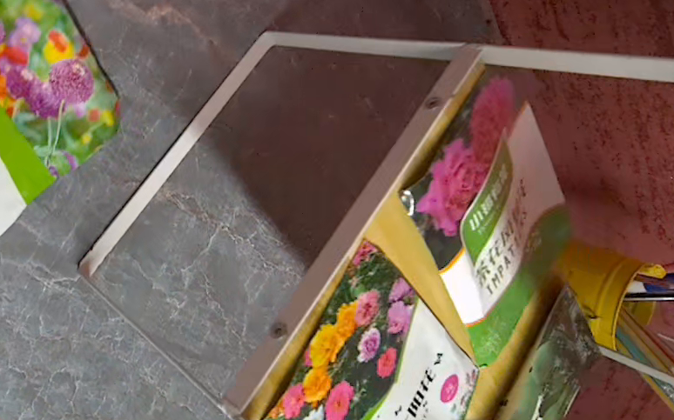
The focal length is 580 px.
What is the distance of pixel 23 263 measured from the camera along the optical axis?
12.62 inches

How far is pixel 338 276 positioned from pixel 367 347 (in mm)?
38

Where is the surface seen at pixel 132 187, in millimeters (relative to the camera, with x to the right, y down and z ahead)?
(-132, -12, 366)

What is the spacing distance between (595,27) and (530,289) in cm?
31.4

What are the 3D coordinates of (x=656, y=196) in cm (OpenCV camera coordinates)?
(32.8, -2.2, 77.7)

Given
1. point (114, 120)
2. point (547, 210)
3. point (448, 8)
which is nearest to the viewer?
point (114, 120)

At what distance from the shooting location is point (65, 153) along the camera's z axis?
31.5 centimetres

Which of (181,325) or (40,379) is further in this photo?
(181,325)

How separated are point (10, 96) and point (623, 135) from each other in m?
0.632

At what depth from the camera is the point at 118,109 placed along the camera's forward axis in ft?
1.094

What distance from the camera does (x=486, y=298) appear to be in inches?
14.24

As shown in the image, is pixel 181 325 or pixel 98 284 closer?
pixel 98 284

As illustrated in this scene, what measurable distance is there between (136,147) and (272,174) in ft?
0.406

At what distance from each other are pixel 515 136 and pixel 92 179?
24.1 centimetres

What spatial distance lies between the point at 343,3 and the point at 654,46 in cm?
29.5

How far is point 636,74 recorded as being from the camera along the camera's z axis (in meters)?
0.282

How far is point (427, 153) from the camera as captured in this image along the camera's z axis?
11.92 inches

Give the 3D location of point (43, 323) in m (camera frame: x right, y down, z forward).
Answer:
(-0.180, 0.069, 0.342)

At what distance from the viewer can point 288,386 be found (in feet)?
0.868

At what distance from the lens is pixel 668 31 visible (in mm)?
588

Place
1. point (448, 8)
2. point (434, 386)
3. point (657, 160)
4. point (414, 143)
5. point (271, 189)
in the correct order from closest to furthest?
point (414, 143), point (434, 386), point (271, 189), point (448, 8), point (657, 160)

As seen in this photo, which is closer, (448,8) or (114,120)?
(114,120)

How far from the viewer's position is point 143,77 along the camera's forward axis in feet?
1.147
